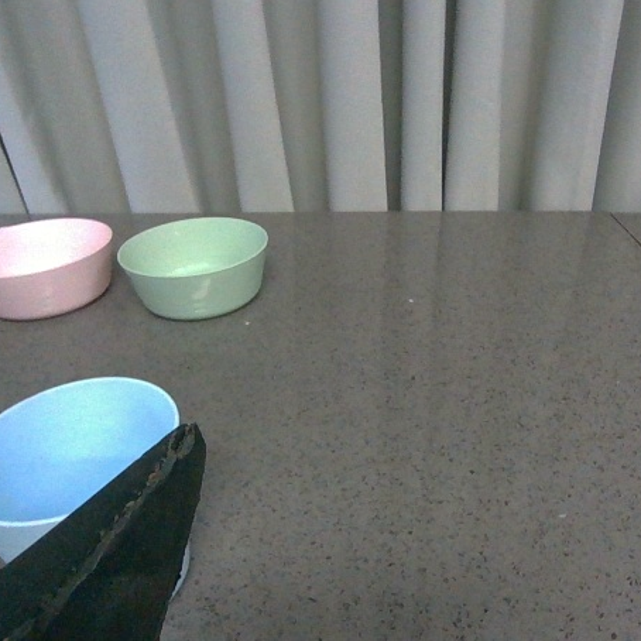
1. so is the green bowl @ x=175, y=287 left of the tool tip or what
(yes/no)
Yes
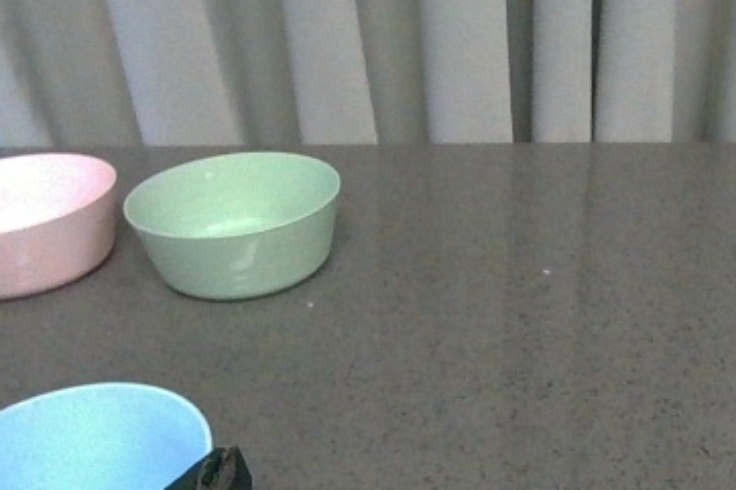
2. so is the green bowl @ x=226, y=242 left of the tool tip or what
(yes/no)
Yes
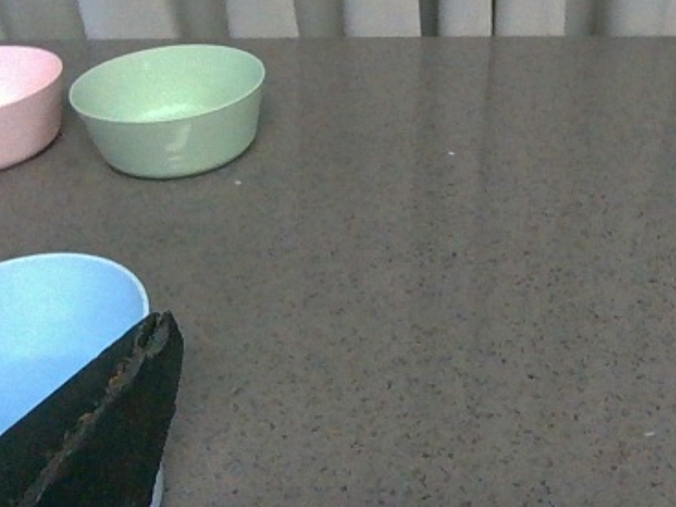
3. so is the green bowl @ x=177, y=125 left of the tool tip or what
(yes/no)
Yes
